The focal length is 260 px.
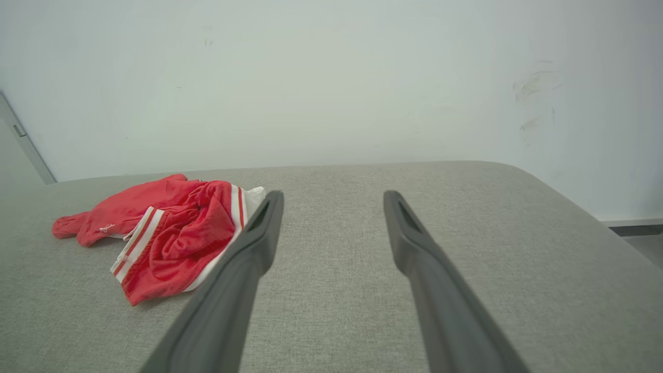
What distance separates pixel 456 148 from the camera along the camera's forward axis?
0.63 m

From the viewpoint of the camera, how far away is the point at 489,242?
0.926ft

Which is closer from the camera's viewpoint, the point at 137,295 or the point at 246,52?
the point at 137,295

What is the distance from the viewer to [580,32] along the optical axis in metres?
0.52

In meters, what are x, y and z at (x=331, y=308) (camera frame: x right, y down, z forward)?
(0.001, 0.110, 0.225)

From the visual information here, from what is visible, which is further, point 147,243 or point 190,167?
point 190,167

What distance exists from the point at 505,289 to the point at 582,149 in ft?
2.11

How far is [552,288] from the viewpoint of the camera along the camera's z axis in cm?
22.9

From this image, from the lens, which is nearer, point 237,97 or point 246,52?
point 246,52

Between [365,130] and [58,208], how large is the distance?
62.4 cm

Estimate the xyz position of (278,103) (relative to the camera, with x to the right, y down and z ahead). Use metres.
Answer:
(-0.125, -0.197, 0.616)

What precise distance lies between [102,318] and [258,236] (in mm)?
262

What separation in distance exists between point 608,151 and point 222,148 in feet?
3.30

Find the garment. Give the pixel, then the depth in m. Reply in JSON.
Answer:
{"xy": [166, 233], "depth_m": 0.256}

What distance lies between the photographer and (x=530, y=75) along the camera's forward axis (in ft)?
1.83

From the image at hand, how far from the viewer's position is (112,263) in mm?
287

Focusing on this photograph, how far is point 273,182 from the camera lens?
441 mm

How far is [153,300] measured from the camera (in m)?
0.24
